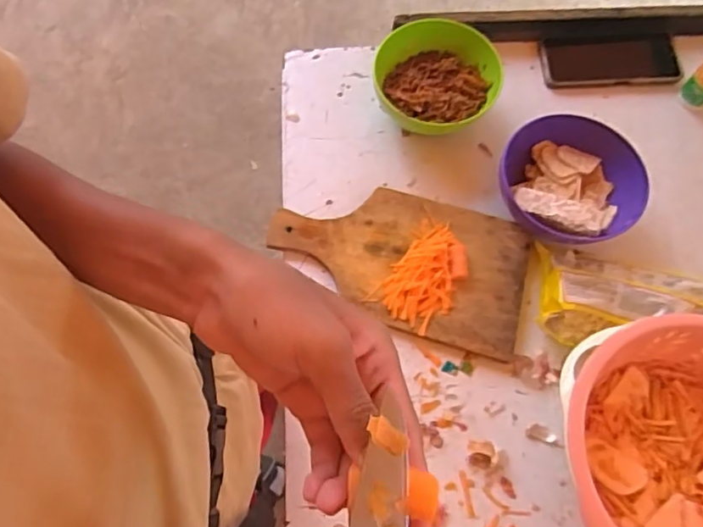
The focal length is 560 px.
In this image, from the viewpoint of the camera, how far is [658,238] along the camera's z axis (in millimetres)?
742

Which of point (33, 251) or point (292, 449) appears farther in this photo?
point (292, 449)

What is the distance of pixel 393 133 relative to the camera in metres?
0.744

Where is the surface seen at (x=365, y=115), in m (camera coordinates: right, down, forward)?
(0.015, -0.199, 0.749)

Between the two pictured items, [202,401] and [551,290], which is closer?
[202,401]

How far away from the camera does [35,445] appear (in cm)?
23.9

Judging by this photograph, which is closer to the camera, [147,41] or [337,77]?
[337,77]

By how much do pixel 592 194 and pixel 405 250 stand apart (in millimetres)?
221

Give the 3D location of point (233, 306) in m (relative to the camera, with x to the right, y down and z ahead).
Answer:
(-0.055, 0.019, 0.257)

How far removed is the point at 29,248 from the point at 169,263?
0.238 feet

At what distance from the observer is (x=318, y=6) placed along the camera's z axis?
5.853ft

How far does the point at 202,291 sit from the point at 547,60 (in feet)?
2.279

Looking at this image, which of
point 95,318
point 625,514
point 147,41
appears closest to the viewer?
point 95,318

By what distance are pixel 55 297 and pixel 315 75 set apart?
0.577 metres

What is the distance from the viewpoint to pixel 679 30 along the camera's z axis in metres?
0.783

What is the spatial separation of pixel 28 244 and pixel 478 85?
590 mm

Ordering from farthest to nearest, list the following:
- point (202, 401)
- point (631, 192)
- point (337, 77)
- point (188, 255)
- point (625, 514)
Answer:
point (337, 77), point (631, 192), point (625, 514), point (202, 401), point (188, 255)

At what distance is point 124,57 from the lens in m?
1.598

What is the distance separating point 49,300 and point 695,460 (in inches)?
24.31

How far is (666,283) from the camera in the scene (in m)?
0.674

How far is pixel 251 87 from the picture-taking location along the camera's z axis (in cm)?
157.3

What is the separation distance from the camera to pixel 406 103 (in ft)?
2.301

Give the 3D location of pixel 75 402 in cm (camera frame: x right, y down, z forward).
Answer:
(-13.9, 7.0, 27.3)
